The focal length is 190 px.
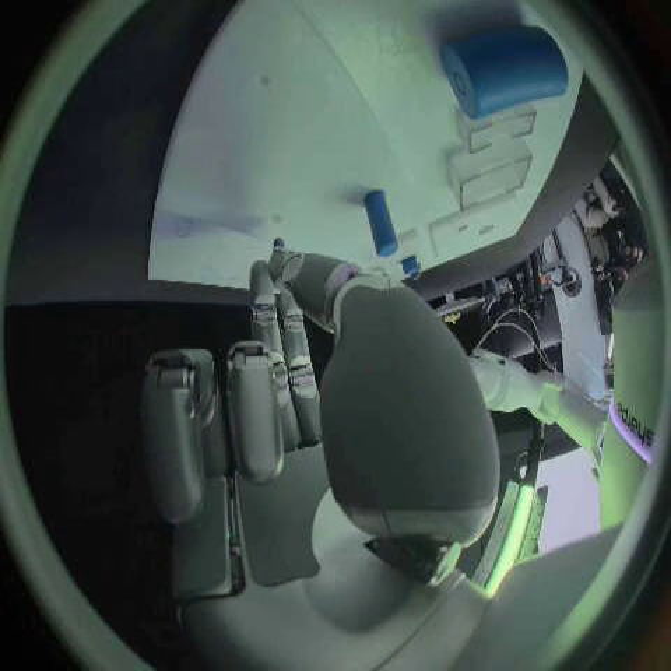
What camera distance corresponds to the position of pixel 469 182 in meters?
0.100

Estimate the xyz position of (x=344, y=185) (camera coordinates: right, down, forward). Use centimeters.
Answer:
(1.0, -9.0, 12.4)

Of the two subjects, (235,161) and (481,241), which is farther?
(481,241)

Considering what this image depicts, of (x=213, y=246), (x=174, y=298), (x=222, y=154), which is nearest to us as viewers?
(x=222, y=154)

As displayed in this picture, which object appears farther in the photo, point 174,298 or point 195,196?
point 174,298

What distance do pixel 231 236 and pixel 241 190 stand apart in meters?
0.048

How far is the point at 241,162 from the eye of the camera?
0.086 metres

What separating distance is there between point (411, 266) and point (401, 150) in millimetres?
166

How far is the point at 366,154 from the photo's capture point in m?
0.100

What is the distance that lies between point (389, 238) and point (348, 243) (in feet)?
0.313

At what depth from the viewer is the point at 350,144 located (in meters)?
0.093

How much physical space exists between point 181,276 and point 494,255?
0.567 m

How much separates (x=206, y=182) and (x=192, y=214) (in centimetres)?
3.0

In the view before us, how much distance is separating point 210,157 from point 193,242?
7.8 centimetres

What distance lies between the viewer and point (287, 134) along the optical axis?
0.079 metres

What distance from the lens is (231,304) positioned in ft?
0.981

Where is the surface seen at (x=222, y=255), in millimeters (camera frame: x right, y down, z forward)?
(-107, -63, 162)

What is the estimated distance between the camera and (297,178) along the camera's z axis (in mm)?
109

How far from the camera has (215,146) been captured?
0.070 meters

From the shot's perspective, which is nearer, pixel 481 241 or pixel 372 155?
pixel 372 155

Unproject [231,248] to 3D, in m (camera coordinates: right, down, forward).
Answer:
(-0.095, -0.066, 0.157)

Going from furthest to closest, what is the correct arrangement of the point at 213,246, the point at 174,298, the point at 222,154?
the point at 174,298 → the point at 213,246 → the point at 222,154

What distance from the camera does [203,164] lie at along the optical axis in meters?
0.076
